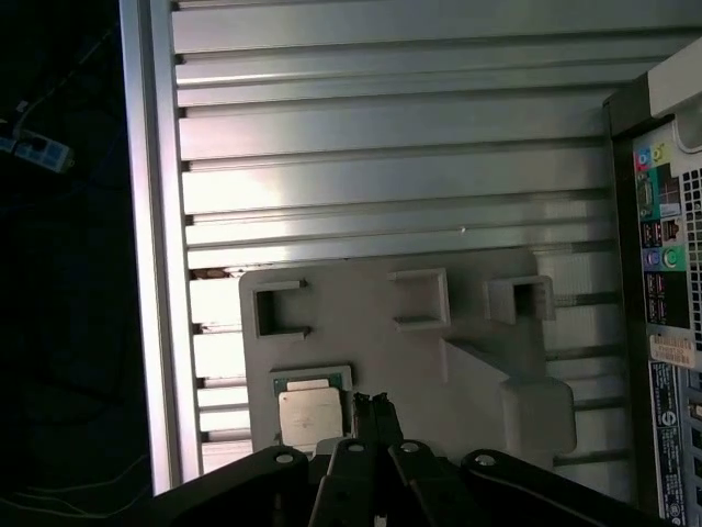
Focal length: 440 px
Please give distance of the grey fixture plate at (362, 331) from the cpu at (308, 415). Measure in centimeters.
Estimated: 6.9 cm.
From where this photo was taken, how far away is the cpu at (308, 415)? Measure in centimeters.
About 29.8 cm.
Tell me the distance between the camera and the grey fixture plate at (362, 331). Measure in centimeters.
Its depth is about 31.4 cm.
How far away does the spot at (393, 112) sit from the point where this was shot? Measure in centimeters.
32.2 cm.
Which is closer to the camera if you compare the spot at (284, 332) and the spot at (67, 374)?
The closer one is the spot at (284, 332).
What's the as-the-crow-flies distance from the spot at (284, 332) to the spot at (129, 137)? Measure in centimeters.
Roughly 18.6 cm.
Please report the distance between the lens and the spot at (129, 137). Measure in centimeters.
31.9 cm or so.
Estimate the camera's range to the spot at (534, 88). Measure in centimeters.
Around 32.4 cm.
